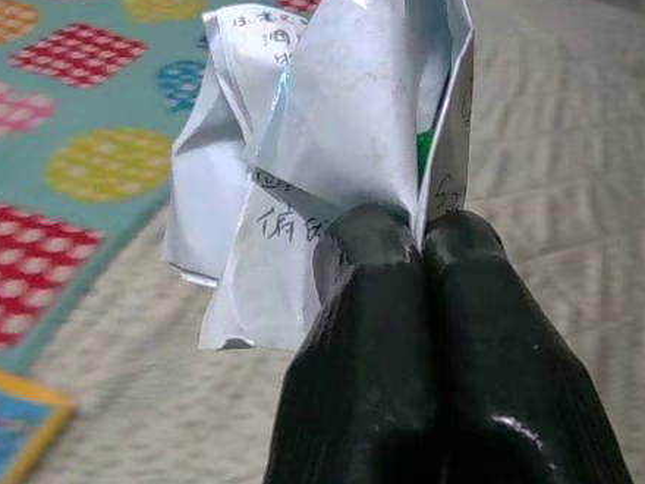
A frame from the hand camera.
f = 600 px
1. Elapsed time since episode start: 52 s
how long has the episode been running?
It's been running for 52 s.
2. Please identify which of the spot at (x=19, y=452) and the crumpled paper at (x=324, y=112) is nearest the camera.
the crumpled paper at (x=324, y=112)
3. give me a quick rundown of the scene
A black gripper is up against some folded, crumpled white paper with dark handwriting on it. Below is a pale, wrinkled fabric surface, with a teal sheet covered in colorful patterned shapes on the left. Part of something with a yellow-orange border shows at the lower left.
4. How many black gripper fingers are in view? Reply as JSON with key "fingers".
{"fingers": 2}
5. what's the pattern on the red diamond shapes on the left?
They're covered in white or pale polka dots.
